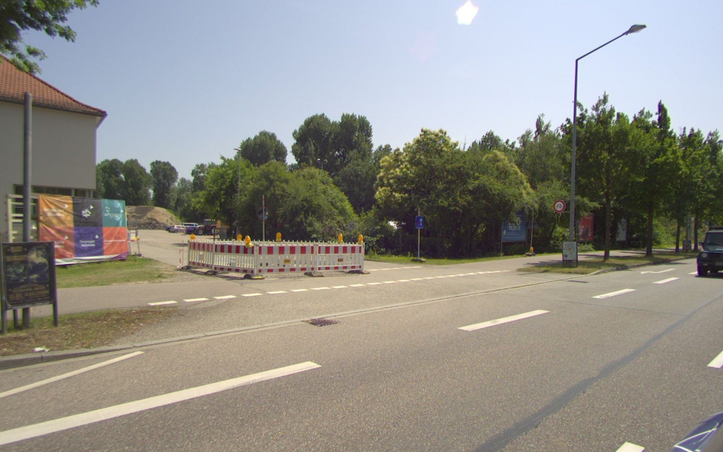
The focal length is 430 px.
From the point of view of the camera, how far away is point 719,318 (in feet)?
27.3

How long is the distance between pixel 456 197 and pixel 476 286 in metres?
15.2

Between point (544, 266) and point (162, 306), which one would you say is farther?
point (544, 266)

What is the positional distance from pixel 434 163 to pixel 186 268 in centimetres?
1773

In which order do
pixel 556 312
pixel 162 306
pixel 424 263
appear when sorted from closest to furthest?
pixel 162 306 < pixel 556 312 < pixel 424 263

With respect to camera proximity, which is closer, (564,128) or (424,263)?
(424,263)

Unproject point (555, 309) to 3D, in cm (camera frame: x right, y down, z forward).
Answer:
(402, 167, 908)

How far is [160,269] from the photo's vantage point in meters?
15.3

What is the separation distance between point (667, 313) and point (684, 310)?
93 centimetres

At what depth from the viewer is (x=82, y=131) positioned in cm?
2538

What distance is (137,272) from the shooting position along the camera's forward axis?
14174 millimetres

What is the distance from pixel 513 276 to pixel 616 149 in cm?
1388

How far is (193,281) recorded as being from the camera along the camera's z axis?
1225 centimetres

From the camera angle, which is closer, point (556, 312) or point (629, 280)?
point (556, 312)

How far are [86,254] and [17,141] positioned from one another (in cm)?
1237

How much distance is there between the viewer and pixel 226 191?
40.2 meters

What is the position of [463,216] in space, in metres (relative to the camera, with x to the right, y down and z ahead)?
(6.63, -0.56, 28.30)

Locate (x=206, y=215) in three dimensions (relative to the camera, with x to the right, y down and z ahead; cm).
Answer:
(-1506, -95, 4100)

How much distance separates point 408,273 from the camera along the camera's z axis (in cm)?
1619

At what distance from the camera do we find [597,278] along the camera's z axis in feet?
51.7

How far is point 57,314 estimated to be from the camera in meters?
7.37

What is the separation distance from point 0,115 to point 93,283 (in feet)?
62.7

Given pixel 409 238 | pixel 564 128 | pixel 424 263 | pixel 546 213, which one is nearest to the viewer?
pixel 424 263
